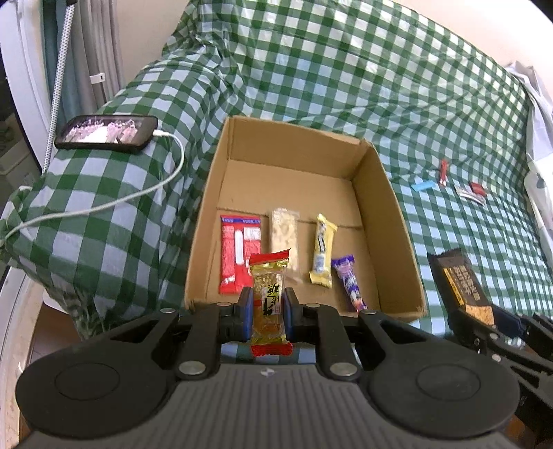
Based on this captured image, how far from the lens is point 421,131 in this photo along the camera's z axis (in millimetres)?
609

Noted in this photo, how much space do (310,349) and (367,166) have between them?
33.7 cm

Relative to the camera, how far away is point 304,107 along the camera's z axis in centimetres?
62.3

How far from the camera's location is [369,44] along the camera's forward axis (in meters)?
0.51

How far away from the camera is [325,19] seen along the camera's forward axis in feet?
1.58

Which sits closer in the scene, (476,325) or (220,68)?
(476,325)

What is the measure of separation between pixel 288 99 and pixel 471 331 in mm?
652

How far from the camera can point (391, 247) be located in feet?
1.15

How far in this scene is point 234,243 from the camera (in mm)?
369

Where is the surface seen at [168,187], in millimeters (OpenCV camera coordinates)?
(-150, -65, 360)

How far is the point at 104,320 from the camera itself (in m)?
0.24

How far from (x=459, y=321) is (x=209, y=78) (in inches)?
24.16

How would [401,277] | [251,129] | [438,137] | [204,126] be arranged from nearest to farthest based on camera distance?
1. [401,277]
2. [251,129]
3. [204,126]
4. [438,137]

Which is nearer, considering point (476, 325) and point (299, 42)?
point (476, 325)

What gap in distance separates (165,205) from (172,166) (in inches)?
2.39

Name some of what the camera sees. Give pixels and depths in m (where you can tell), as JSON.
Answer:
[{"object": "purple bar", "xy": [351, 286], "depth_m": 0.335}, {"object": "red packet", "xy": [238, 251], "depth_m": 0.361}, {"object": "pale clear-wrapped bar", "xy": [283, 231]}, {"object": "yellow bar", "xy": [323, 255], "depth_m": 0.363}, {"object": "open cardboard box", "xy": [386, 221], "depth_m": 0.372}]

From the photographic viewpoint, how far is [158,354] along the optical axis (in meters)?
0.07

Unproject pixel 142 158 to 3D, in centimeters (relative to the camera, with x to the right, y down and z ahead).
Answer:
(-16.9, -9.7, 30.5)
